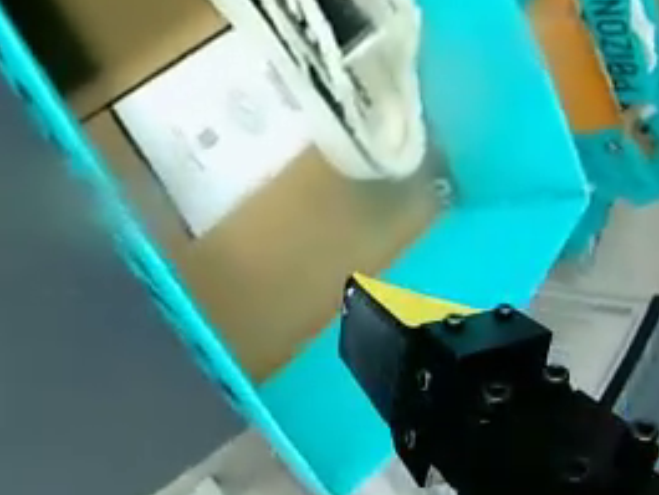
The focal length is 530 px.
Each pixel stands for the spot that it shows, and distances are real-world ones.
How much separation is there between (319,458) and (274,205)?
19.5cm

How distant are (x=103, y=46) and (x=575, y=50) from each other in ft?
3.852

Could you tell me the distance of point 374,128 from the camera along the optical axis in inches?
14.86

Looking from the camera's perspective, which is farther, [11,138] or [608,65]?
[608,65]

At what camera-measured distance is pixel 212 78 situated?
0.367 m

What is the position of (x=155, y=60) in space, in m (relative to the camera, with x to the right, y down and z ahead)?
(-0.122, -0.132, 0.342)

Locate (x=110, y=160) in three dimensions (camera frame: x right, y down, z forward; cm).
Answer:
(-15.0, -5.8, 33.7)

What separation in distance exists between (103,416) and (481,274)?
0.300 meters

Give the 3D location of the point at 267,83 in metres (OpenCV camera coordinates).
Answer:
(-0.047, -0.126, 0.392)

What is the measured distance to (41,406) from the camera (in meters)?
0.336

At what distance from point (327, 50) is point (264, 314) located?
208mm

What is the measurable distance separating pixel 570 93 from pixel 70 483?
1331mm

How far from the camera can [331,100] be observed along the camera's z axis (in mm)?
359

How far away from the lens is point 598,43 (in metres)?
1.090

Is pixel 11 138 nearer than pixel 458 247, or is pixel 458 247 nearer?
pixel 11 138

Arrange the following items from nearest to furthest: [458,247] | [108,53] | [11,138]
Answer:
[11,138] → [108,53] → [458,247]

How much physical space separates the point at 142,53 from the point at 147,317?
0.632 ft

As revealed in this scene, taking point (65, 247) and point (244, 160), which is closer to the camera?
point (65, 247)

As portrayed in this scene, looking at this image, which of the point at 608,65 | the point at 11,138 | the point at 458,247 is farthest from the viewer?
the point at 608,65

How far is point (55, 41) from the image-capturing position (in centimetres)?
30.2

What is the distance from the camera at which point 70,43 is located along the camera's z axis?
1.009 feet

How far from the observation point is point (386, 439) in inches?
12.53

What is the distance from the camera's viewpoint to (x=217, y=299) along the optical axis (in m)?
0.392
